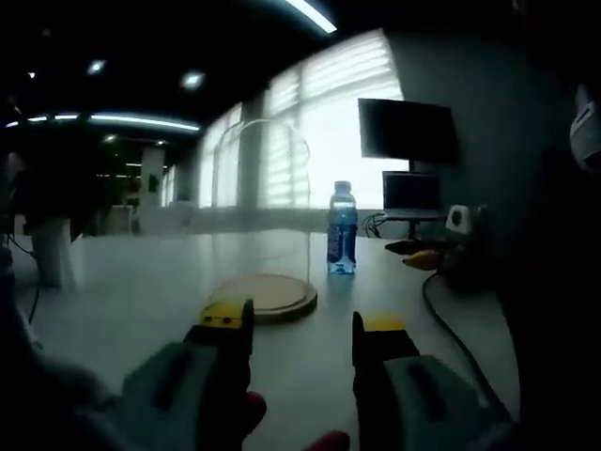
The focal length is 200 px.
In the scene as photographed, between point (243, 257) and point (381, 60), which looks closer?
point (243, 257)

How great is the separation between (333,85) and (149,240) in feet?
6.626

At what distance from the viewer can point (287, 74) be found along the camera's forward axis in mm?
2103

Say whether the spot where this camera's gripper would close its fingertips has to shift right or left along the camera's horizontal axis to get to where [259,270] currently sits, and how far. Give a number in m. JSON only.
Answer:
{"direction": "left", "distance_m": 0.063}

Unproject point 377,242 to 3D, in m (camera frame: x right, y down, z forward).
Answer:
(0.352, 0.122, 0.901)

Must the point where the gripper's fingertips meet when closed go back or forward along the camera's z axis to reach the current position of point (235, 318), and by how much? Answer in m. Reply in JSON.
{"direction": "back", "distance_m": 0.040}

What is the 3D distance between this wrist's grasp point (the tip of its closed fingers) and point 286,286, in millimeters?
219

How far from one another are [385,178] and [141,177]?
501.1 centimetres

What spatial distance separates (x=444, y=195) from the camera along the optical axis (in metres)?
1.046

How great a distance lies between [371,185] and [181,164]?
4.718 m

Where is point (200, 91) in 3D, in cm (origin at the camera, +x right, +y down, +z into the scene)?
(-182.0, -220.0, 260.2)

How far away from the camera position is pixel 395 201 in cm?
108.3

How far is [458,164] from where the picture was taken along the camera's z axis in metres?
0.961

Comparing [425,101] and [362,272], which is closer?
[362,272]

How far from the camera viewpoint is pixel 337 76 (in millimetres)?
1638

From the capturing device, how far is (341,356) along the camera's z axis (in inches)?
6.33

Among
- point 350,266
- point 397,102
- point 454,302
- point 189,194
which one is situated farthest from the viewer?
point 189,194

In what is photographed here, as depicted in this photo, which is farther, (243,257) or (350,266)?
(350,266)

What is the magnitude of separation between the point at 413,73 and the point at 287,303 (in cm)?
181.5

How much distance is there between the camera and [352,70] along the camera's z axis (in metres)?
1.520

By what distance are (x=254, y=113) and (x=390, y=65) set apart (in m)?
1.943

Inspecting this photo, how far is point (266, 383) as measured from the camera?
120mm

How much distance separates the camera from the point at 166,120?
2973mm

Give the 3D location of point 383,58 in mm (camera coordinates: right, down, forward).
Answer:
(736, -1475, 1291)

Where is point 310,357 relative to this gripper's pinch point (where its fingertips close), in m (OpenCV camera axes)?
(0.008, 0.088, 0.037)

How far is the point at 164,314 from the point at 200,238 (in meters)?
0.810

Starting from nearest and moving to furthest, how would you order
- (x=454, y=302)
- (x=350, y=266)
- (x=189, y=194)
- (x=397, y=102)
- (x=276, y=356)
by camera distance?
(x=276, y=356)
(x=454, y=302)
(x=350, y=266)
(x=397, y=102)
(x=189, y=194)
